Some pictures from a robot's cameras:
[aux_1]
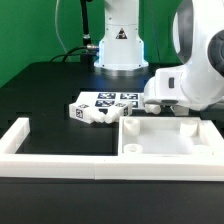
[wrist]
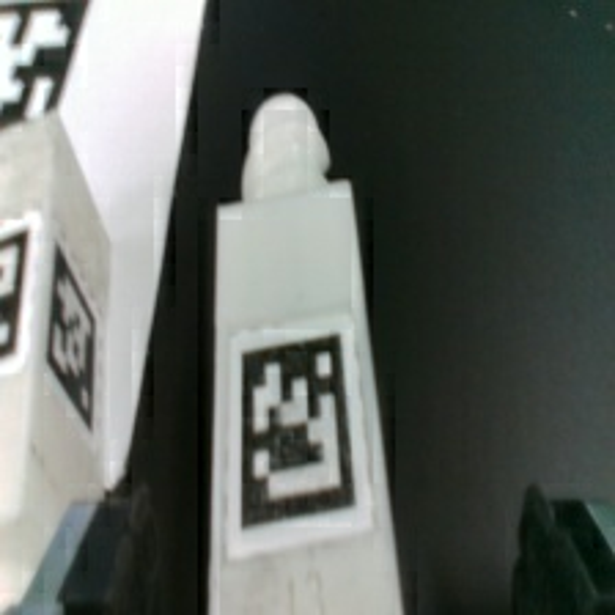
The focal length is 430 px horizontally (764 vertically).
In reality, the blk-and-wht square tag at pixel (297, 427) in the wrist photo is 19 mm wide.
